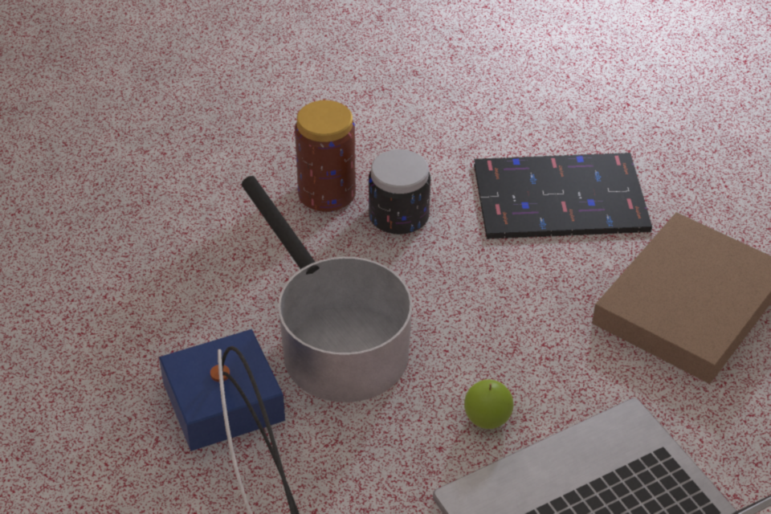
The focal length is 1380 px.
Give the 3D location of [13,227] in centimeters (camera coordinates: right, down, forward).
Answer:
(-53.4, -4.2, 198.5)

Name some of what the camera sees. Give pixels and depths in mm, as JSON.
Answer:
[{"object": "jar", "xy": [399, 192], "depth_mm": 1919}]

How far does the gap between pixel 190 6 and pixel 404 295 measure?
0.843m

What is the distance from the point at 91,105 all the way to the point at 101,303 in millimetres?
435

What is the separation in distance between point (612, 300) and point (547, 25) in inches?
26.77

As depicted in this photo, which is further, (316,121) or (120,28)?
(120,28)

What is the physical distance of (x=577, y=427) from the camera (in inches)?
67.68

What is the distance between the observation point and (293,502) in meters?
1.495

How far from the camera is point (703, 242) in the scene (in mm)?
1917

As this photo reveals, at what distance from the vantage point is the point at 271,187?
2049mm

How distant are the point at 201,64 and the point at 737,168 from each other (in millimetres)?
869

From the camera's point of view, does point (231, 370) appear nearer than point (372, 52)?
Yes

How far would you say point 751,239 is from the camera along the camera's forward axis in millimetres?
1977

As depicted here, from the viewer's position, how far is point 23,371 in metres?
1.794

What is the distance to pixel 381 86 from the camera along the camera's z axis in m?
2.223

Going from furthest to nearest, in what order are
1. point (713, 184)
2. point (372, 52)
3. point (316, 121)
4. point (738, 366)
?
point (372, 52), point (713, 184), point (316, 121), point (738, 366)

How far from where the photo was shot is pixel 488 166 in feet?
6.788

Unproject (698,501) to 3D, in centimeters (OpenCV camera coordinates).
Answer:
(37.1, 29.0, 164.0)
